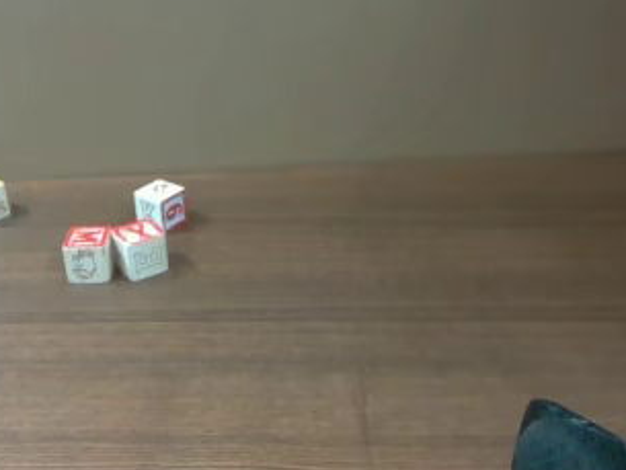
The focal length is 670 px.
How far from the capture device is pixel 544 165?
0.632 meters

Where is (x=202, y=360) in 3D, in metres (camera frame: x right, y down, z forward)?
(-0.065, 0.073, 0.388)

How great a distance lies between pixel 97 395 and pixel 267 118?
1.067 feet

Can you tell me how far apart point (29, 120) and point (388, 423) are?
0.422 m

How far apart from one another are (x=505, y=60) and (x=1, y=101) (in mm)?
454

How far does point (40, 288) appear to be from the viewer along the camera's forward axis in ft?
1.461

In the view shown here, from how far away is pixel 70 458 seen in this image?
32.1 centimetres

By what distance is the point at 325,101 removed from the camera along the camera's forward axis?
608mm

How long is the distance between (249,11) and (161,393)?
0.341 metres

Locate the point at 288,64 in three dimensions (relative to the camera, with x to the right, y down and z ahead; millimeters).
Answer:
(-23, -151, 586)

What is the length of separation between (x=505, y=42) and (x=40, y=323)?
451 mm

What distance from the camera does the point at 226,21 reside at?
1.835 ft

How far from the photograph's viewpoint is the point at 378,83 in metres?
0.606

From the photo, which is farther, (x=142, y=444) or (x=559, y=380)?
(x=559, y=380)

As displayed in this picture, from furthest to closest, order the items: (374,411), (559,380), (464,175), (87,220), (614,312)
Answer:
(464,175), (87,220), (614,312), (559,380), (374,411)

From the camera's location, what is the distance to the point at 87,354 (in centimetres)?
38.9

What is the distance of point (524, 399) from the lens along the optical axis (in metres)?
0.373

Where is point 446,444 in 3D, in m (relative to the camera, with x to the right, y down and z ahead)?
(0.062, 0.100, 0.344)

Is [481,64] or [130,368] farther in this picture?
[481,64]

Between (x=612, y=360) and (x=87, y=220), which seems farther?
(x=87, y=220)

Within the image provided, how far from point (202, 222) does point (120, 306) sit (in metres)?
0.123

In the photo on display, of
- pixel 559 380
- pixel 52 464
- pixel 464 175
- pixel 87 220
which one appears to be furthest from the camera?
pixel 464 175

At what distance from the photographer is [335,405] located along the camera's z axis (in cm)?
36.3
